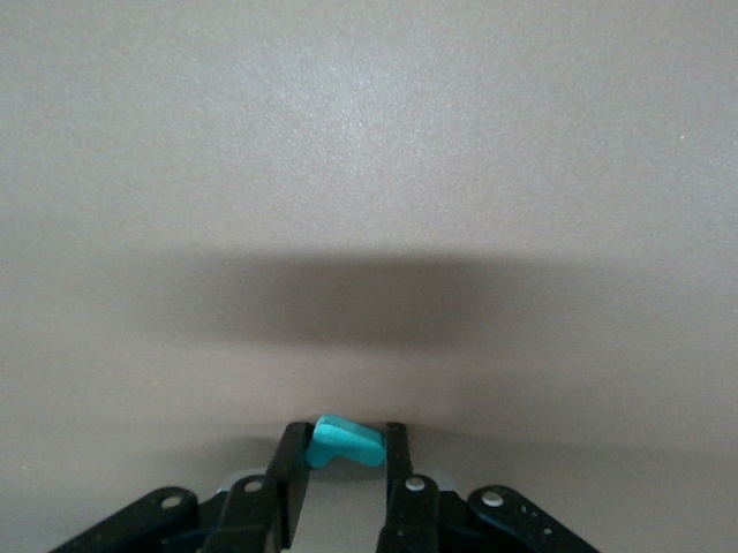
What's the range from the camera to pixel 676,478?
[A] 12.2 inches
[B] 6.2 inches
B
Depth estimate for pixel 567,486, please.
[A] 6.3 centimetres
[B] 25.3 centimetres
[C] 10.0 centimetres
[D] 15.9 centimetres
D
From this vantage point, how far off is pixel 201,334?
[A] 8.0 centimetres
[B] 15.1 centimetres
B
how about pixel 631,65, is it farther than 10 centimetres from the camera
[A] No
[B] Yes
B
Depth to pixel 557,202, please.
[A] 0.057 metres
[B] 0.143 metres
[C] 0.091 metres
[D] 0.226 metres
B
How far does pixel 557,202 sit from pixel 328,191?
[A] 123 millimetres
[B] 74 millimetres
B
